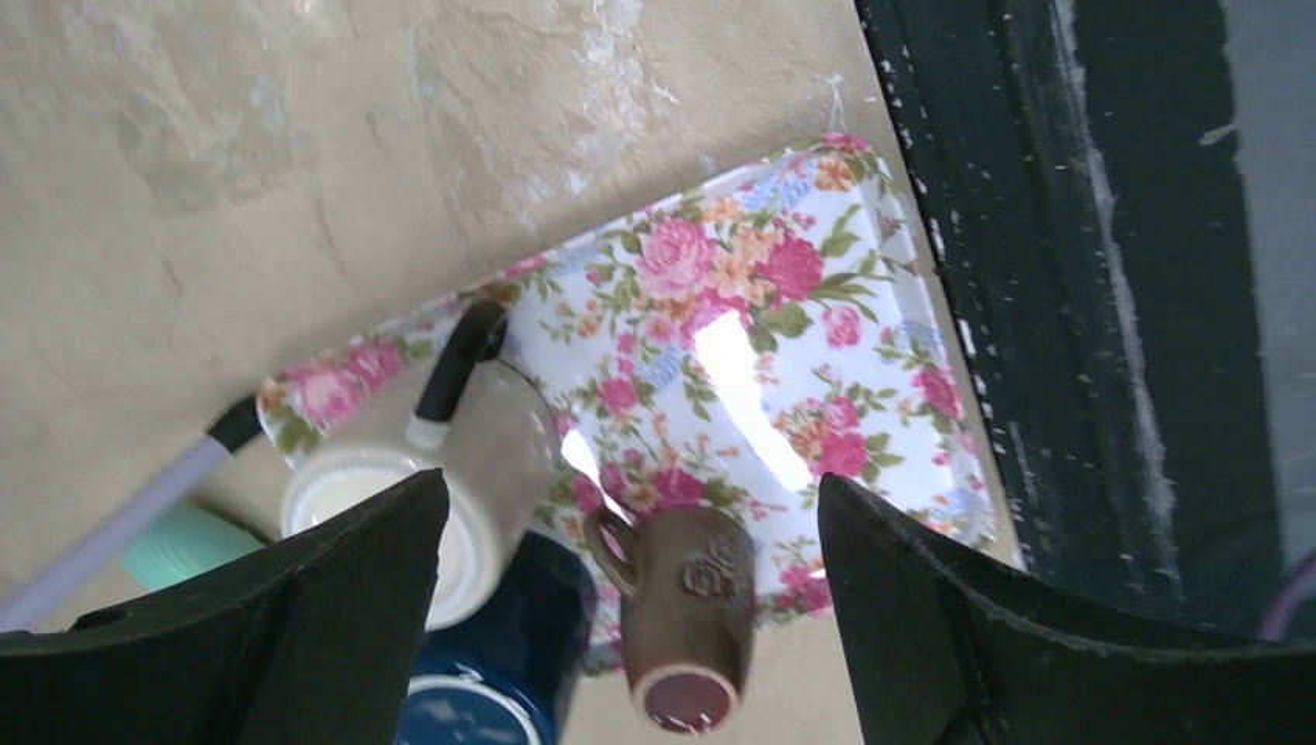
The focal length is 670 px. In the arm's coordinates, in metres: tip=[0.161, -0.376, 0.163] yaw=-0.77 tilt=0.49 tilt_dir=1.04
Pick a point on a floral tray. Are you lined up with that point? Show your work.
Floral tray: pixel (728, 349)
Going straight down, the gripper lands at: (690, 310)
Gap right in the picture ≈ 0.017 m
Gap up in the picture ≈ -0.017 m
Picture right, in the arm's axes = (cos(yaw), sin(yaw)) = (cos(-0.77), sin(-0.77)) = (0.718, -0.696)
Picture up, in the arm's axes = (-sin(yaw), cos(yaw)) = (0.696, 0.718)
Move = gap right · picture right + gap up · picture up = 0.017 · (0.718, -0.696) + (-0.017) · (0.696, 0.718) = (0.000, -0.024) m
New position = tip + move = (0.161, -0.376) + (0.000, -0.024) = (0.161, -0.400) m
Distance to move = √(0.000² + (-0.024)²) = 0.024 m
Lined up (within 0.02 m)? 0.024 ≥ 0.02, so no
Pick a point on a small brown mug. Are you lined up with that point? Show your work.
Small brown mug: pixel (678, 559)
Going straight down, the gripper lands at: (690, 310)
Gap right in the picture ≈ 0.000 m
Gap up in the picture ≈ -0.100 m
Picture right, in the arm's axes = (cos(yaw), sin(yaw)) = (cos(-0.77), sin(-0.77)) = (0.718, -0.696)
Picture up, in the arm's axes = (-sin(yaw), cos(yaw)) = (0.696, 0.718)
Move = gap right · picture right + gap up · picture up = 0.000 · (0.718, -0.696) + (-0.100) · (0.696, 0.718) = (-0.070, -0.072) m
New position = tip + move = (0.161, -0.376) + (-0.070, -0.072) = (0.091, -0.448) m
Distance to move = √((-0.070)² + (-0.072)²) = 0.100 m
Lined up (within 0.02 m)? 0.100 ≥ 0.02, so no
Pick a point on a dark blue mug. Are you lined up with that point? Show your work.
Dark blue mug: pixel (491, 689)
Going straight down, the gripper lands at: (690, 310)
Gap right in the picture ≈ -0.069 m
Gap up in the picture ≈ -0.132 m
Picture right, in the arm's axes = (cos(yaw), sin(yaw)) = (cos(-0.77), sin(-0.77)) = (0.718, -0.696)
Picture up, in the arm's axes = (-sin(yaw), cos(yaw)) = (0.696, 0.718)
Move = gap right · picture right + gap up · picture up = -0.069 · (0.718, -0.696) + (-0.132) · (0.696, 0.718) = (-0.141, -0.047) m
New position = tip + move = (0.161, -0.376) + (-0.141, -0.047) = (0.020, -0.423) m
Distance to move = √((-0.141)² + (-0.047)²) = 0.149 m
Lined up (within 0.02 m)? 0.149 ≥ 0.02, so no
